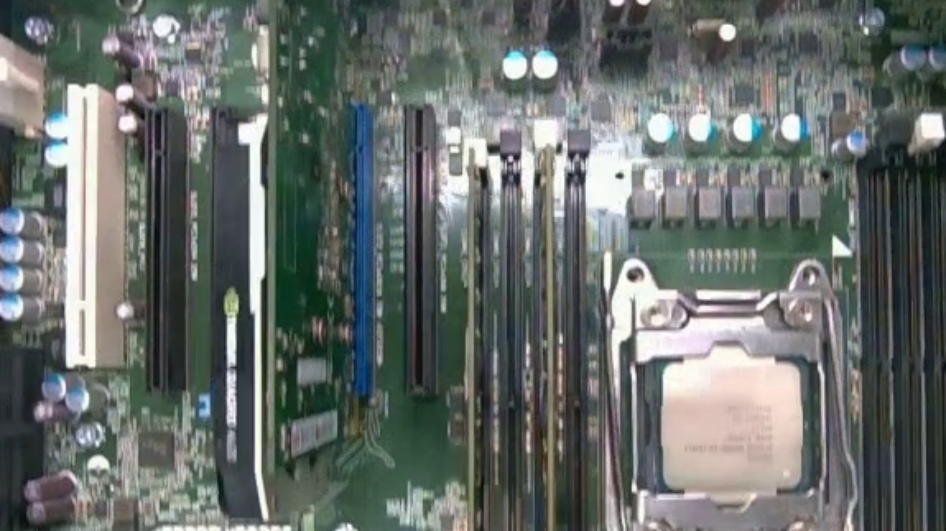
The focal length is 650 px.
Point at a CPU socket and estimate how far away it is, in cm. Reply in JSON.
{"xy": [726, 413], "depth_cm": 19.9}
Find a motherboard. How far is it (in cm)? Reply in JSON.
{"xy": [568, 257], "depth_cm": 20.7}
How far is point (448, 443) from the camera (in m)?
0.21
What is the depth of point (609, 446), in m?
0.20
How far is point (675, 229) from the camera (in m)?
0.21
